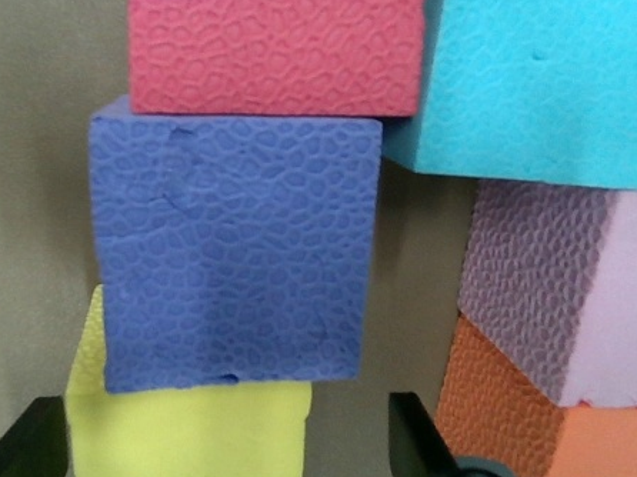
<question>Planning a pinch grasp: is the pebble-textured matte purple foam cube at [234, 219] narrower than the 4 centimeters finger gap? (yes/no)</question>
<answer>no</answer>
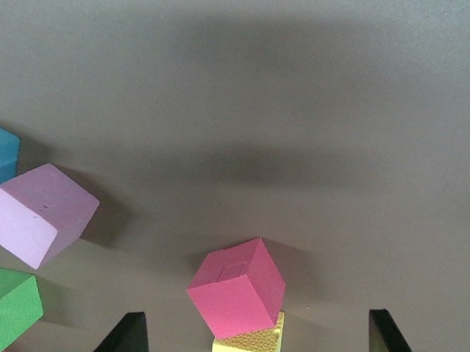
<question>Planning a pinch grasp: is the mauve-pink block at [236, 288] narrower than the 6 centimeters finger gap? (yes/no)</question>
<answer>no</answer>
